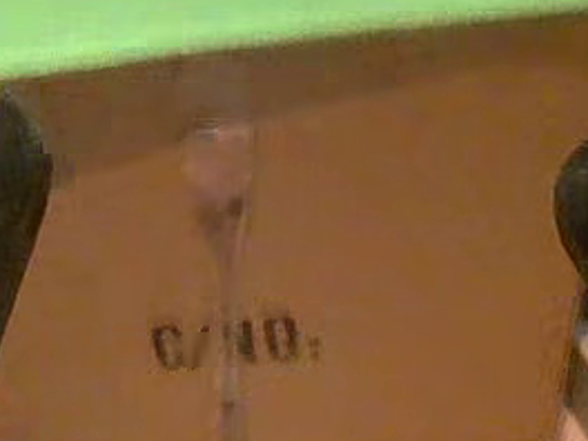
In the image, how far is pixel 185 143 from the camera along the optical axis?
523 millimetres

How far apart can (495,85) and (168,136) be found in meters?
0.191

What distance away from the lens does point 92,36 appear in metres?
0.486

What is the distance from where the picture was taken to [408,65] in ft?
1.645

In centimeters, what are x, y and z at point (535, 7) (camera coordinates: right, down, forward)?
(13.0, -11.4, 47.8)

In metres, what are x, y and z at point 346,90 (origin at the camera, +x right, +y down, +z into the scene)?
(0.029, -0.074, 0.508)

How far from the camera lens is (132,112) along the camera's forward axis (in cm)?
50.6

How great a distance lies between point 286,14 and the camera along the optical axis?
0.481 metres

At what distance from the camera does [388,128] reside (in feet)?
1.735

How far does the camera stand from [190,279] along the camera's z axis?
0.599 metres

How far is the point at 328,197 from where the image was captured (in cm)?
56.0

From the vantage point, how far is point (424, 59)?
0.499 metres

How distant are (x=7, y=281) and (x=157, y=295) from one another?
525 mm

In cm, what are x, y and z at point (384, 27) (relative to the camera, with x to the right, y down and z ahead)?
(4.8, -10.4, 47.8)
